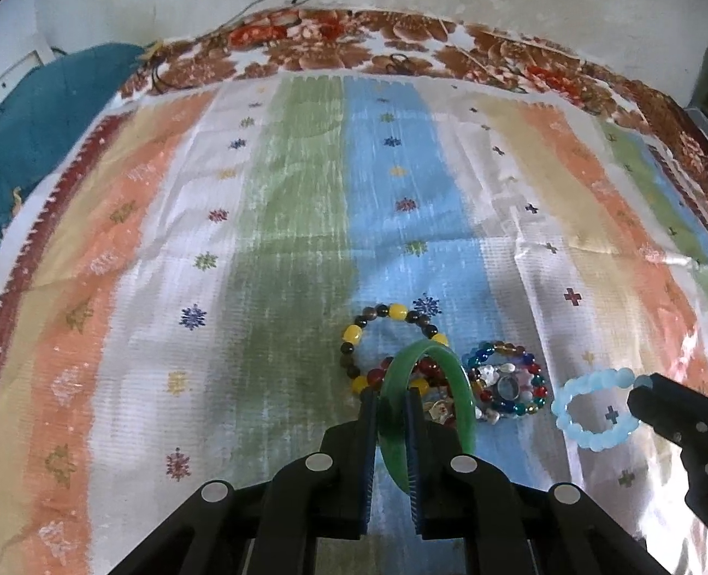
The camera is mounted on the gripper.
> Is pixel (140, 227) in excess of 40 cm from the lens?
No
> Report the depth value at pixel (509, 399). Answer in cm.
21.1 cm
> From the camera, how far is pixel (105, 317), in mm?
240 mm
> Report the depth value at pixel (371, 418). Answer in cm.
9.7 cm
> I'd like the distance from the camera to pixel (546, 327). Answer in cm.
24.6 cm
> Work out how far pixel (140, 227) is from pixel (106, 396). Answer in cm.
18.0 cm
